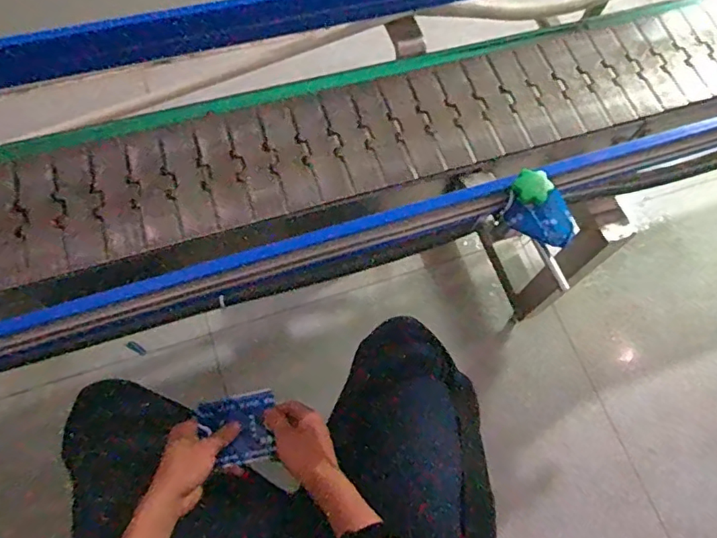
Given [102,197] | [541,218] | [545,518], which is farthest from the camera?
[545,518]

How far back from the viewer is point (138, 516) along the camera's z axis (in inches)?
21.20

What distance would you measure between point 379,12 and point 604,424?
945 millimetres

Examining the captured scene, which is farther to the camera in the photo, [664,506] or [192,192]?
[664,506]

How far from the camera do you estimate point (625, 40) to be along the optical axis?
2.417 ft

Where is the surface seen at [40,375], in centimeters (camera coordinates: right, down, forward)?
(-68.2, 22.7, 113.9)

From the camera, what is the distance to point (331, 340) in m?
1.209

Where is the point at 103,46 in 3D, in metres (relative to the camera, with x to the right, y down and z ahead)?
(-0.278, -0.243, 0.580)

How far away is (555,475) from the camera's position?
1.149 m

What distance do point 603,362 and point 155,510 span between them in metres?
1.098

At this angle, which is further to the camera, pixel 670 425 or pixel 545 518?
pixel 670 425

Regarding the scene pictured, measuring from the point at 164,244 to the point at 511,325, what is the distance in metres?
0.918

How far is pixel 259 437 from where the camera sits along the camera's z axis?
638 millimetres

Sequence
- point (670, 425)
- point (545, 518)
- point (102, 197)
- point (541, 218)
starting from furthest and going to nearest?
point (670, 425), point (545, 518), point (102, 197), point (541, 218)

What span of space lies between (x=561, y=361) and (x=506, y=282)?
9.15 inches

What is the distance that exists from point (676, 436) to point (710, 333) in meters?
0.251

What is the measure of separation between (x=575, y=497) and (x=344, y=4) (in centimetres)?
103.7

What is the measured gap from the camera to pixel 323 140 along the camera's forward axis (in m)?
0.624

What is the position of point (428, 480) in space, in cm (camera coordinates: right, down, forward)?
(8.4, 25.3, 63.5)

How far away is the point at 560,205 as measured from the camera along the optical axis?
0.516 metres

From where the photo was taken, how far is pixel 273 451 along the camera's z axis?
2.054 feet

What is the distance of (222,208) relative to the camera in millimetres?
584

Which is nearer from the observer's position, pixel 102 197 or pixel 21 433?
pixel 102 197
